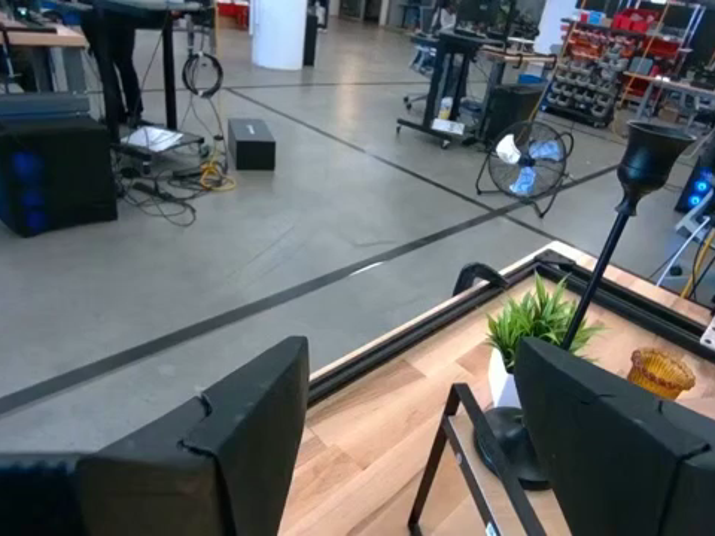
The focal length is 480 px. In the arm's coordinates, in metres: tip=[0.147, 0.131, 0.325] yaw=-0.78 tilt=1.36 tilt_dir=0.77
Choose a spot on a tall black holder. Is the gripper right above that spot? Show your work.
Tall black holder: pixel (659, 142)
Where the gripper would land: below the image
Offset right in the image ~ 0.131 m
Offset up in the image ~ 0.155 m
Image right, in the arm's axes = (cos(yaw), sin(yaw)) = (cos(-0.78), sin(-0.78)) = (0.711, -0.703)
Image up, in the arm's axes = (-sin(yaw), cos(yaw)) = (0.703, 0.711)
Move = offset right * image right + offset up * image up = 0.131 * (0.711, -0.703) + 0.155 * (0.703, 0.711) = (0.202, 0.018) m
Goal = tip + move = (0.147, 0.131) + (0.202, 0.018) = (0.349, 0.149) m
Length of the move = sqrt(0.202**2 + 0.018**2) = 0.203 m
Lined up (within 0.02 m)? 0.203 >= 0.02, so no
